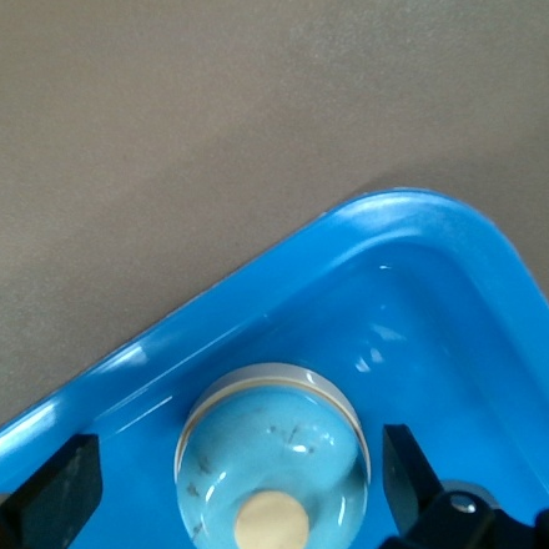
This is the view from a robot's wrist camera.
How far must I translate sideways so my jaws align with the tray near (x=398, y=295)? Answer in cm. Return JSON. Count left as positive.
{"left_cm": -5.3}
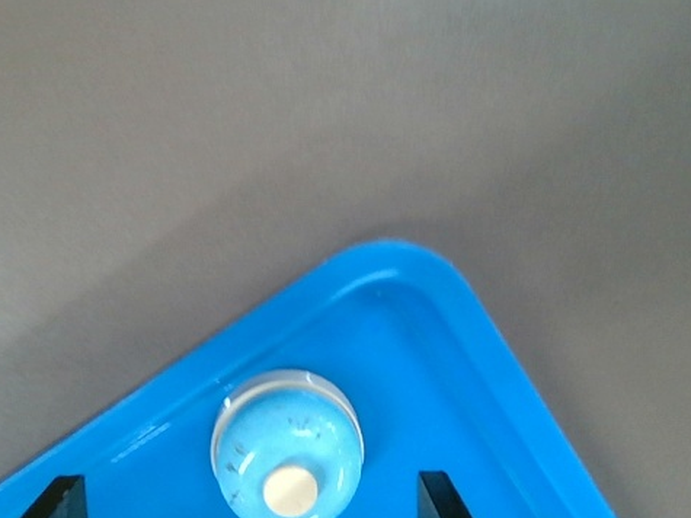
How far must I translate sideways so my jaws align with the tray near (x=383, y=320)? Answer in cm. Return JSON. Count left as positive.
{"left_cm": -5.1}
